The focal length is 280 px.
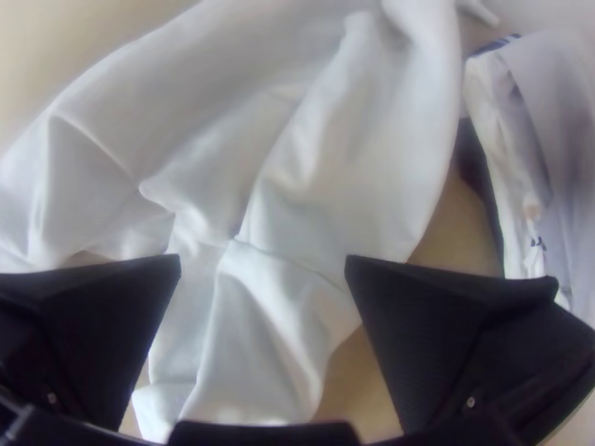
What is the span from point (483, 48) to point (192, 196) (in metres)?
0.344

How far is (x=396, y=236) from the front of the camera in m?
0.152

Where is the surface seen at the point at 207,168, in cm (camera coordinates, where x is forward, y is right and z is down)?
(14.1, -4.7, -2.8)

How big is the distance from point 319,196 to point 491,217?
166mm

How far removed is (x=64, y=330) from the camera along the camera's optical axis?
4.2 cm

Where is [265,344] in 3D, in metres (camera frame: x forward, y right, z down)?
(0.126, -0.014, 0.058)

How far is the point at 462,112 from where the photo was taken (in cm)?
18.2

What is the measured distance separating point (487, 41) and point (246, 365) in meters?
0.399

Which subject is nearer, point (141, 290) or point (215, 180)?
point (141, 290)

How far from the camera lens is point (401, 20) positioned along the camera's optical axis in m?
0.153

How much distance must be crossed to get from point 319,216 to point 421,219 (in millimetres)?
65

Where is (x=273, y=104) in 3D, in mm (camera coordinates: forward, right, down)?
(150, -13, -67)

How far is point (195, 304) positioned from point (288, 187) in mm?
78

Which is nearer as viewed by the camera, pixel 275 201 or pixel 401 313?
pixel 401 313

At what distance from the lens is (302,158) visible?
5.32 inches

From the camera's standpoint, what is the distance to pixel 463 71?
0.171m

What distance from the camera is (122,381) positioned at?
61 mm

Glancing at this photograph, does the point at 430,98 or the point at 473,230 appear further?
the point at 473,230

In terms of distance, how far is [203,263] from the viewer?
0.463 feet

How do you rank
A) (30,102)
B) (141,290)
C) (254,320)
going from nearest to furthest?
(141,290), (254,320), (30,102)

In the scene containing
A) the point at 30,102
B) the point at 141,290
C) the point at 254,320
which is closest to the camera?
the point at 141,290

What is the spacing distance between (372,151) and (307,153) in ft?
0.123

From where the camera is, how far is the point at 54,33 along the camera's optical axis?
160 mm
